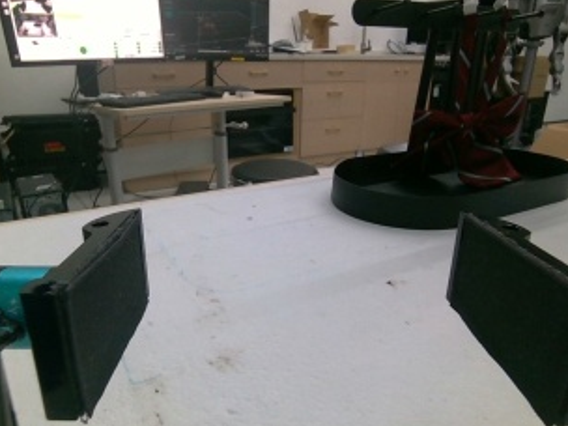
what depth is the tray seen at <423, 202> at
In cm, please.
35.7 cm
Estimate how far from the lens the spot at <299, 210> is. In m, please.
0.411 m
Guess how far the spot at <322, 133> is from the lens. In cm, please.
298.0 cm
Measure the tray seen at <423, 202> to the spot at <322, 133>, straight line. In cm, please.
268.8 cm
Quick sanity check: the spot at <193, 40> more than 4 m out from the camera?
no
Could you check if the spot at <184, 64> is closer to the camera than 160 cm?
no
